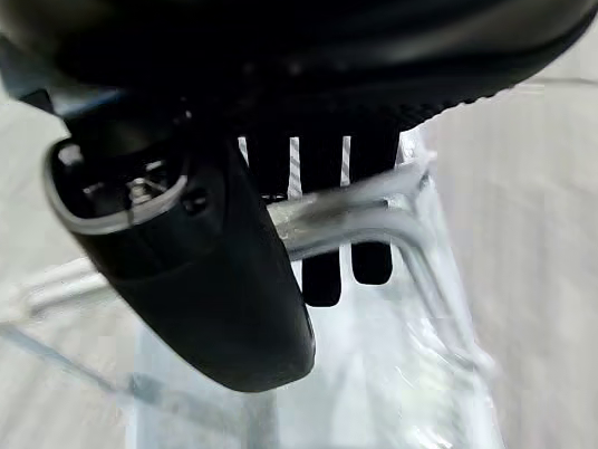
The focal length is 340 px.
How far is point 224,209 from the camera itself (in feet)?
0.200

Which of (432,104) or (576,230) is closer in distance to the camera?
(432,104)

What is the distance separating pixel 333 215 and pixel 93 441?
706 mm

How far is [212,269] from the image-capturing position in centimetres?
6.4

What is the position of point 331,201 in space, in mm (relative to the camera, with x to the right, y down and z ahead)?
(10, -7, 104)

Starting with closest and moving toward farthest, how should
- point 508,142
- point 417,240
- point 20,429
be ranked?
1. point 417,240
2. point 20,429
3. point 508,142

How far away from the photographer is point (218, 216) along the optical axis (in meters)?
0.060

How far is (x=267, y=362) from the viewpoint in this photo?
93 millimetres

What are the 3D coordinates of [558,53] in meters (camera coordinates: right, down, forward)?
(0.047, -0.031, 0.063)

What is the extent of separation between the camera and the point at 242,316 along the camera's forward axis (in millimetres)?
75

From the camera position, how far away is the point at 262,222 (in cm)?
7.1

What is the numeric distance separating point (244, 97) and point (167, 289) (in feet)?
0.125

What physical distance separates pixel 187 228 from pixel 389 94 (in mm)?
43

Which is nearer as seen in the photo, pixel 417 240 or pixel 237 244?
pixel 237 244

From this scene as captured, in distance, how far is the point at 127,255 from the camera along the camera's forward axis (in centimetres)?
5.8

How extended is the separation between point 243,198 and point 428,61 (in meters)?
0.039

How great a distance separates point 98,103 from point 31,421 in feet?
2.699

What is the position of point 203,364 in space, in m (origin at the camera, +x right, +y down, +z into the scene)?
(-0.025, 0.037, 0.088)

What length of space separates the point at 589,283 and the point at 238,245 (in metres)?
0.775

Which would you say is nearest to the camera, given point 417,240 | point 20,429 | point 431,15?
point 431,15

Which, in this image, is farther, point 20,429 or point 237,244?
point 20,429

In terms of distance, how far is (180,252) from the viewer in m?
0.060

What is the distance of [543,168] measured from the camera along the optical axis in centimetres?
75.8
